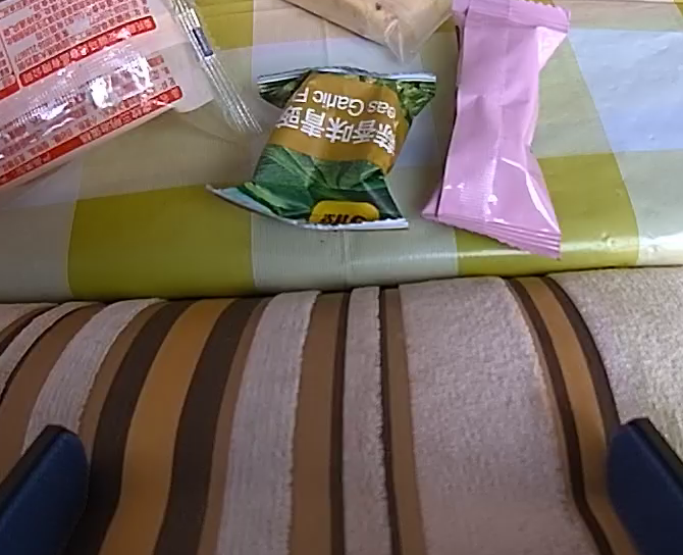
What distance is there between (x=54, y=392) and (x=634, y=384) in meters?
0.12

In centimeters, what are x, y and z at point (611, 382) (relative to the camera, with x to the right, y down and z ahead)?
(5.5, 2.2, 12.0)

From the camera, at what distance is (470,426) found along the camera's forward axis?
0.360ft

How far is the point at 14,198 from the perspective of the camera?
0.18 m

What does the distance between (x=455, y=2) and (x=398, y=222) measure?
0.257 ft

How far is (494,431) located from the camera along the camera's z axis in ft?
0.36

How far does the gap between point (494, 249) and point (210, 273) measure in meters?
0.08

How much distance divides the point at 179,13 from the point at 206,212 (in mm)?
59

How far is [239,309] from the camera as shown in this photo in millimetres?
154

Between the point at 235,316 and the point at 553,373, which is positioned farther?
the point at 235,316

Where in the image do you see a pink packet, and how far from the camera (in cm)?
[500,127], 16.2 cm

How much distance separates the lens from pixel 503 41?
0.563 ft

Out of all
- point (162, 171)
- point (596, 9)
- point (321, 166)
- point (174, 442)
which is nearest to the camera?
point (174, 442)

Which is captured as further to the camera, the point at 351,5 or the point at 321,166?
the point at 351,5

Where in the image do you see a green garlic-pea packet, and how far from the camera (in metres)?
(336, 152), 0.165 metres

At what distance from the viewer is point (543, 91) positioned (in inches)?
7.63

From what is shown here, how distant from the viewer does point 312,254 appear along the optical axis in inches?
6.82

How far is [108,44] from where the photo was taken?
14.7 centimetres

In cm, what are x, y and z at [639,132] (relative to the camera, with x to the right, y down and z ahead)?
(9.8, -4.7, 18.6)
